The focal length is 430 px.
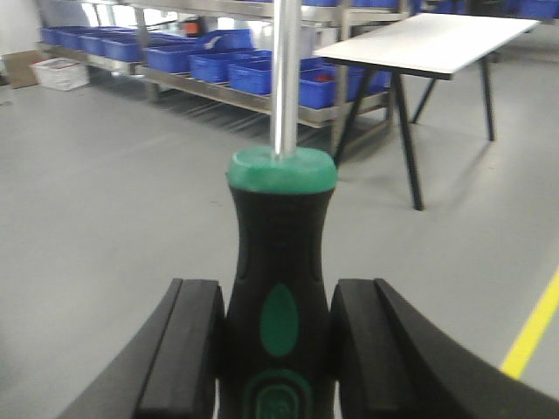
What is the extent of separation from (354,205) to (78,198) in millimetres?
1532

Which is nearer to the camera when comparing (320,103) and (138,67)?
(320,103)

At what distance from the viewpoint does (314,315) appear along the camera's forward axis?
0.337 ft

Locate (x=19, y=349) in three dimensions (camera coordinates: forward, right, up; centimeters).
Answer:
(154.5, -91.4, -55.0)

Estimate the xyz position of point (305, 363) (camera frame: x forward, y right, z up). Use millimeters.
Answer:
(102, 6, -40)

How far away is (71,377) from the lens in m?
1.43

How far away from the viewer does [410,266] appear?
1802 mm

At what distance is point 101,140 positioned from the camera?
318.0 centimetres

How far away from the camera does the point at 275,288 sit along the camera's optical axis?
101 millimetres

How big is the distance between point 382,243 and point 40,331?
1.41 meters

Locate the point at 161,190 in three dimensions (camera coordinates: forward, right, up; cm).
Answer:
(248.2, -66.9, 2.4)

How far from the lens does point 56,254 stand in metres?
2.01

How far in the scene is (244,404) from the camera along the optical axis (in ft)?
0.33

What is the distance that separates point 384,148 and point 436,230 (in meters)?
0.91

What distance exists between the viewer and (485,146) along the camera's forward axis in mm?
2741

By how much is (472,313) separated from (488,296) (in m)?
0.12

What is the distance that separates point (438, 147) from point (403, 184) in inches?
22.00

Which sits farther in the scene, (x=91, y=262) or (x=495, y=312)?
(x=91, y=262)

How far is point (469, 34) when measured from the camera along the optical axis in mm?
2250

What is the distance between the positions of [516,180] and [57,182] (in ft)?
8.66

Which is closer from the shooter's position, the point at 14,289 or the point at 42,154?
the point at 14,289

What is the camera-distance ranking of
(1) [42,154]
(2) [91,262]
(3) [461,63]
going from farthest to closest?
(1) [42,154] → (2) [91,262] → (3) [461,63]

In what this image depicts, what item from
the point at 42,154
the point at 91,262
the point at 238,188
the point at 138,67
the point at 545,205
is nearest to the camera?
the point at 238,188
